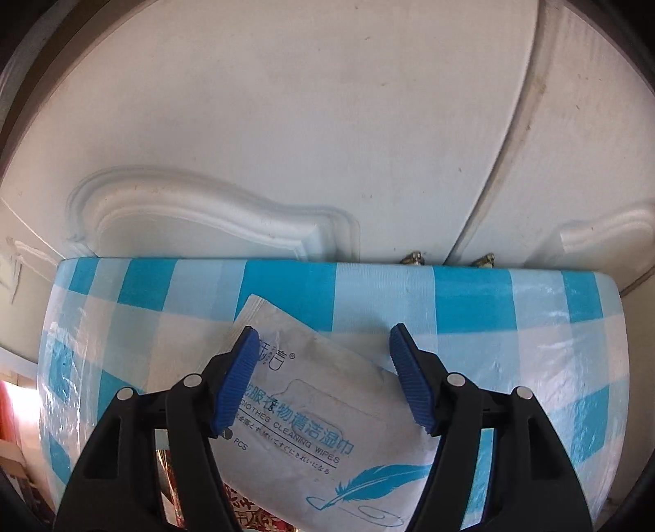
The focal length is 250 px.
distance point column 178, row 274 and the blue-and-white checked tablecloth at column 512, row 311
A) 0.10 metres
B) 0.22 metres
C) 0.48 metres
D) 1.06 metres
B)
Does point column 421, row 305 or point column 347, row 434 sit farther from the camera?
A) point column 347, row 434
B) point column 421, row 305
B)
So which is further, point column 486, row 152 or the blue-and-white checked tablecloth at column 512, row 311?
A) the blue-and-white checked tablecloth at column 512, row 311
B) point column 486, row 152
A)
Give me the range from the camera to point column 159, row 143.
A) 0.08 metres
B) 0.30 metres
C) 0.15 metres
A)
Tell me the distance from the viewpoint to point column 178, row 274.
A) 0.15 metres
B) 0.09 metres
A)
